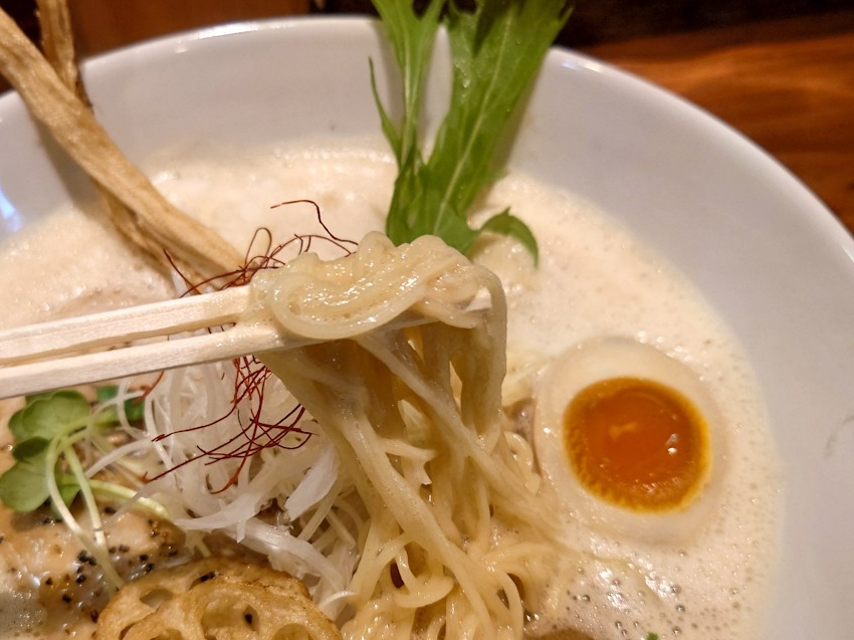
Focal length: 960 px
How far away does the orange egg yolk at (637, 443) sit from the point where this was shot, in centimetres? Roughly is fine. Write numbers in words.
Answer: twenty-two centimetres
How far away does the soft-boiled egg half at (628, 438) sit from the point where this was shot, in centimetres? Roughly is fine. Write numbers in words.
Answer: twenty-two centimetres
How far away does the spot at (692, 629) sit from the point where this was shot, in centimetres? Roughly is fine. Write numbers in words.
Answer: twenty centimetres
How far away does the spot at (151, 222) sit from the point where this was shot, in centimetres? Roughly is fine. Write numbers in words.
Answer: twenty-four centimetres
